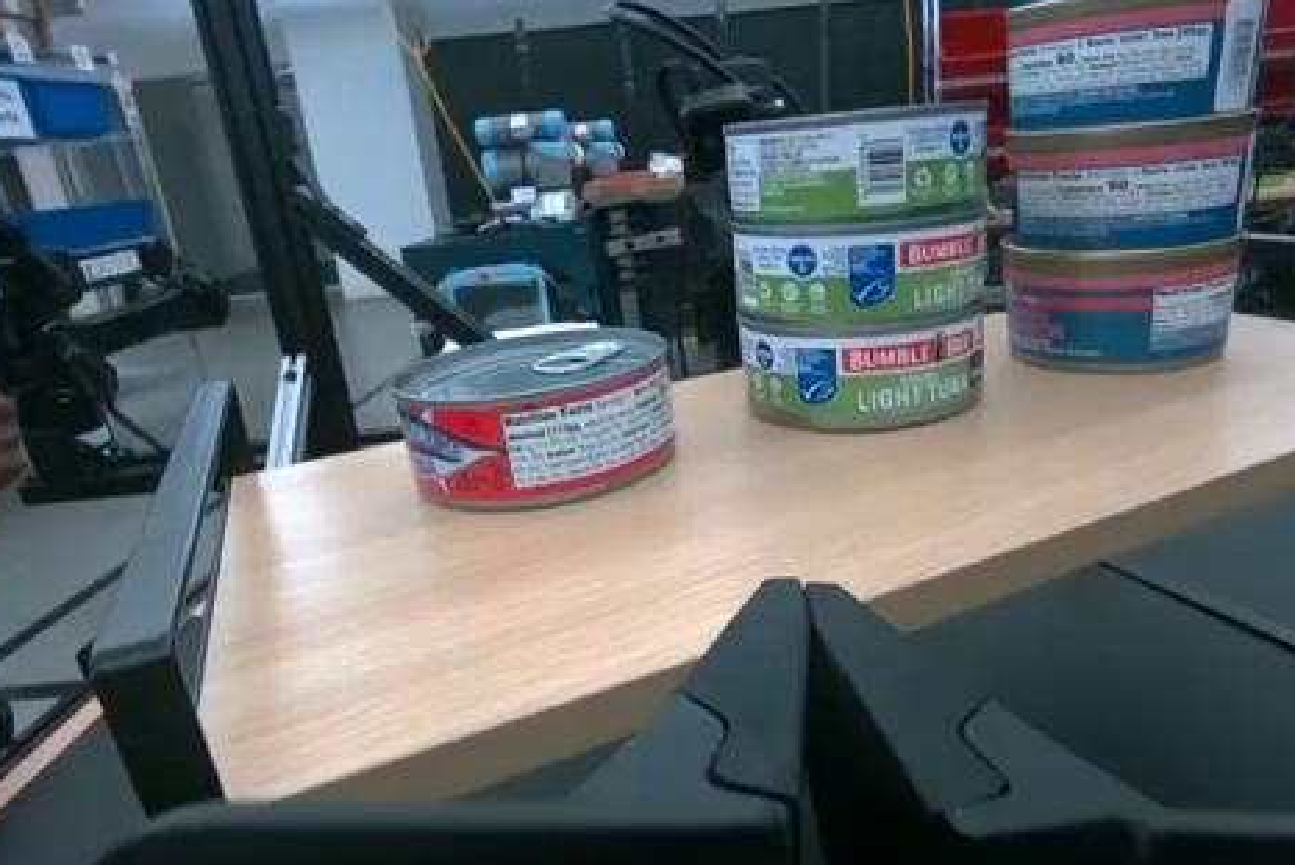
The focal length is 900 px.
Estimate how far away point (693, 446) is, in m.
0.288
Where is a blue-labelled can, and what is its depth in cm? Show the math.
Location: (1124, 187)
Edge pixels: (1129, 125), (1140, 247)
Span in the image = √((1140 - 1129)² + (247 - 125)²) = 122 px
Actual span ≈ 4.0 cm
Depth = focal length · actual span / span in the image = 900 · 4.0 / 122 = 29.5 cm
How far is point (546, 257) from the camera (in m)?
2.756
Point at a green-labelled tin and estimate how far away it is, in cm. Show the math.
Location: (835, 376)
Edge pixels: (748, 381), (980, 364)
Span in the image = √((980 - 748)² + (381 - 364)²) = 233 px
Actual span ≈ 7.7 cm
Depth = focal length · actual span / span in the image = 900 · 7.7 / 233 = 29.7 cm
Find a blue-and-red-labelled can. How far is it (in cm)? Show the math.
Location: (1124, 312)
Edge pixels: (1122, 255), (1124, 369)
Span in the image = √((1124 - 1122)² + (369 - 255)²) = 114 px
Actual span ≈ 4.0 cm
Depth = focal length · actual span / span in the image = 900 · 4.0 / 114 = 31.6 cm
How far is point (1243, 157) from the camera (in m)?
0.299
